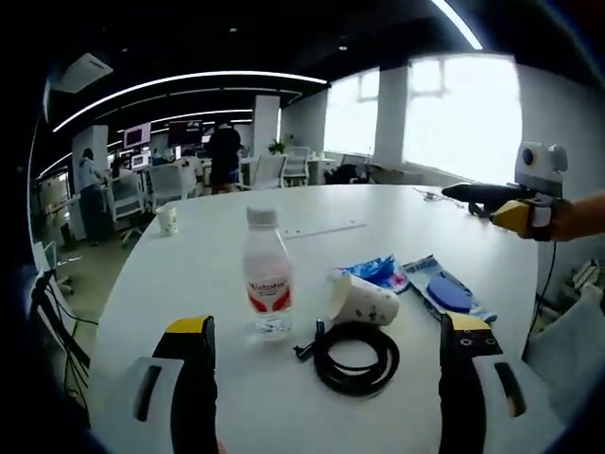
Work out how far the spot at pixel [258, 111] is from the white bench at [217, 256].
1: 2076 centimetres 2: 575 centimetres 3: 1093 centimetres
=> 2
Need depth of the white bench at [217, 256] from the camera.
1: 23 centimetres 2: 42 centimetres
=> 2
What depth does the camera see the spot at pixel [388, 336] at?
1: 53 centimetres 2: 11 centimetres 3: 113 centimetres 4: 25 centimetres
=> 4
what depth is the spot at pixel [436, 301] at
1: 31 centimetres 2: 146 centimetres 3: 67 centimetres
=> 1
For this image, is the camera closer to the spot at pixel [258, 111] or not, when compared with the spot at pixel [329, 85]?
1: Yes 2: No
=> 2
Depth-wise, which is further back, the spot at pixel [177, 246] or the spot at pixel [426, 390]?
1: the spot at pixel [426, 390] 2: the spot at pixel [177, 246]
=> 2
